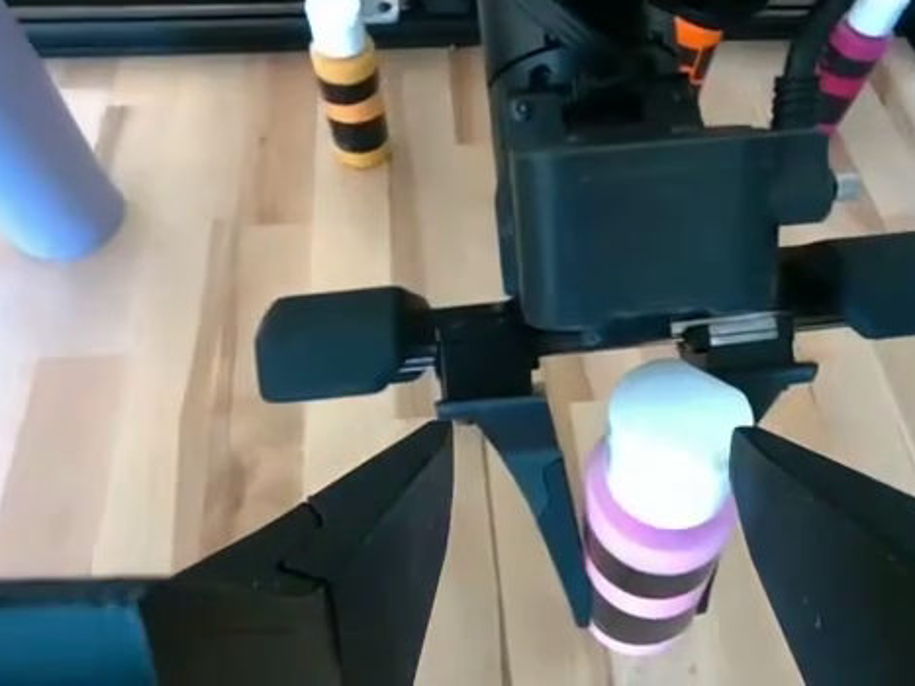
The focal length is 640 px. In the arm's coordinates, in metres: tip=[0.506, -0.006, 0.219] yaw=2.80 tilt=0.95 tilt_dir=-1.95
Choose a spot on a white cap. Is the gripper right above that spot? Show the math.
White cap: pixel (659, 520)
Going straight down, the gripper lands at: (579, 504)
Offset right in the picture ~ 0.015 m
Offset up in the picture ~ -0.005 m
Picture right, in the arm's axes = (cos(yaw), sin(yaw)) = (cos(2.80), sin(2.80)) = (-0.942, 0.335)
Picture up, in the arm's axes = (-sin(yaw), cos(yaw)) = (-0.335, -0.942)
Move = offset right * picture right + offset up * picture up = 0.015 * (-0.942, 0.335) + (-0.005) * (-0.335, -0.942) = (-0.012, 0.010) m
Target = tip + move = (0.506, -0.006) + (-0.012, 0.010) = (0.494, 0.004) m
Distance to move = sqrt((-0.012)**2 + 0.010**2) = 0.016 m
Lined up (within 0.02 m)? 0.016 < 0.02, so yes
